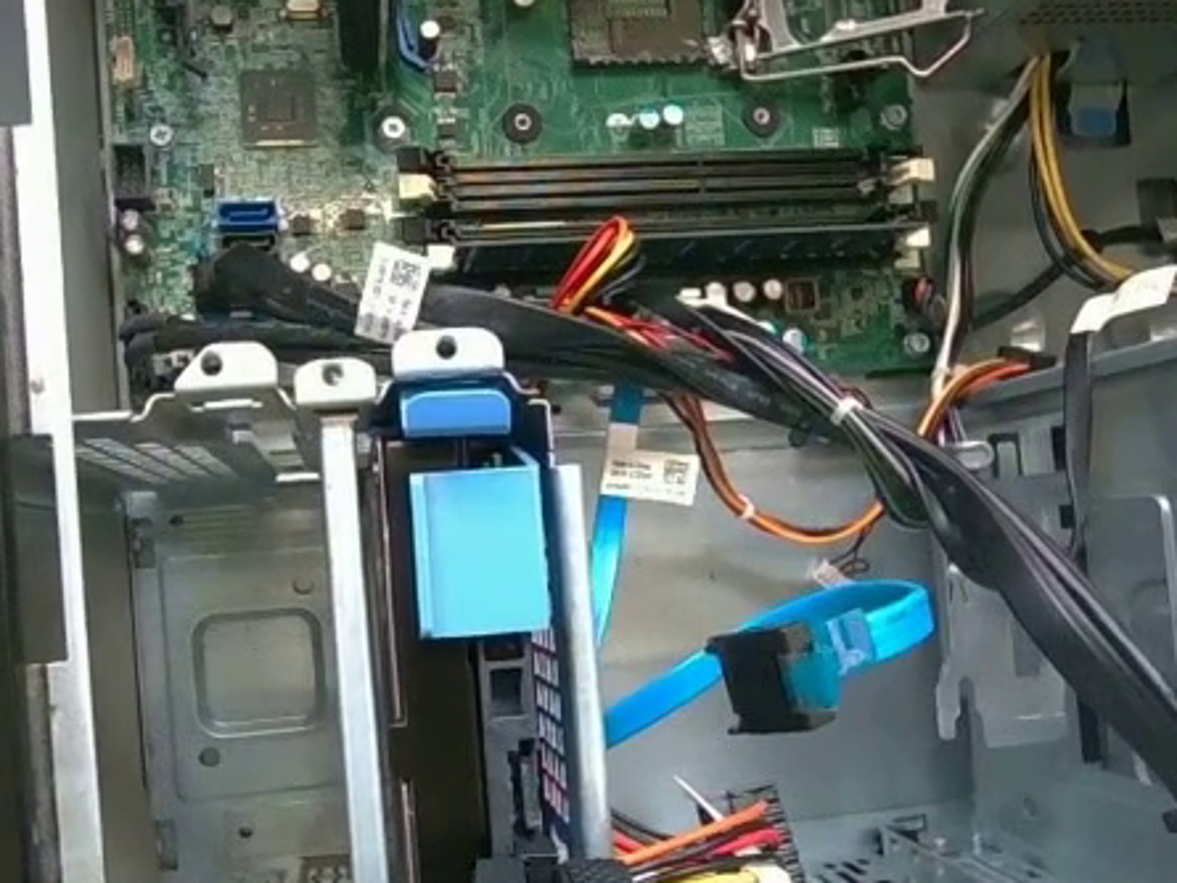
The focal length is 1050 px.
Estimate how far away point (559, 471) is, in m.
0.175
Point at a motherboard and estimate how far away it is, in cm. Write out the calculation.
Pixel: (450, 59)
Edges: (109, 116), (911, 116)
Span in the image = 911 - 109 = 802 px
True span ≈ 24.2 cm
Distance = focal length * true span / span in the image = 1050 * 24.2 / 802 = 31.7 cm
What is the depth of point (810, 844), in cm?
32.5
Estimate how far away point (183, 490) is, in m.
0.300
